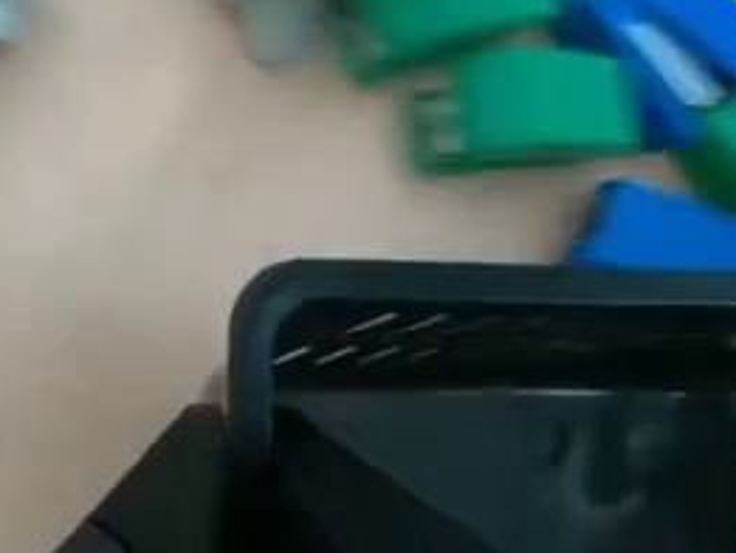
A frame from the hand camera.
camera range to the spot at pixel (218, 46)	16.8 centimetres.
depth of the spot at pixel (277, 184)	17.0 centimetres.
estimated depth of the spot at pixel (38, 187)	15.4 centimetres.
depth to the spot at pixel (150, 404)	15.7 centimetres.
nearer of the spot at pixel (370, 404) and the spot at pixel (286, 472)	The spot at pixel (286, 472).
